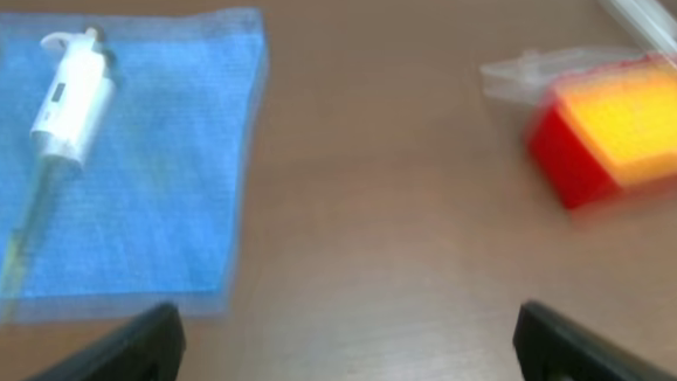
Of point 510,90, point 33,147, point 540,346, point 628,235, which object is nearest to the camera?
point 540,346

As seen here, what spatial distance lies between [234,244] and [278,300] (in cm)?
5.5

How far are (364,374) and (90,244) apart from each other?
21.5 centimetres

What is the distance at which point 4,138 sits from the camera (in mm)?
328

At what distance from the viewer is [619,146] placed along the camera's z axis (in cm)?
26.5

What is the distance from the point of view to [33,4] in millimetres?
437

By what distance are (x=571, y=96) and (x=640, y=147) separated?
0.060m

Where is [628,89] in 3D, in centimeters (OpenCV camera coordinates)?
(23.1, -8.1, 29.8)

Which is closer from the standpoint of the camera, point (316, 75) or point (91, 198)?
point (91, 198)

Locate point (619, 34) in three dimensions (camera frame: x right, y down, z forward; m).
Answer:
(0.321, -0.178, 0.427)

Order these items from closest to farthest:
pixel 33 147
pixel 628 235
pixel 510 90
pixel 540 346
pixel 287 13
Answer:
1. pixel 540 346
2. pixel 628 235
3. pixel 33 147
4. pixel 510 90
5. pixel 287 13

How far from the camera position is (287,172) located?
31.6 centimetres

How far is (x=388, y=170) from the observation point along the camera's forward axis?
0.320 m

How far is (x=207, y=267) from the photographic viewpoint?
270 mm

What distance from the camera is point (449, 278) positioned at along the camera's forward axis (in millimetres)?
270

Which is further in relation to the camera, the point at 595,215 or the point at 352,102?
the point at 352,102

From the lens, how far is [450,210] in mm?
300

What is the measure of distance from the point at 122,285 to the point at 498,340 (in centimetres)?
25.7

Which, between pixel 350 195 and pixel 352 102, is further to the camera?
pixel 352 102

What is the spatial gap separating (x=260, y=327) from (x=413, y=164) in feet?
0.582

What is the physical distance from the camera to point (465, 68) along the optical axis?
0.391 metres

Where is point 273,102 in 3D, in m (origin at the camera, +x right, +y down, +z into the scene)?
(-0.062, -0.084, 0.359)

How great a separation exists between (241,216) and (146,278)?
78mm
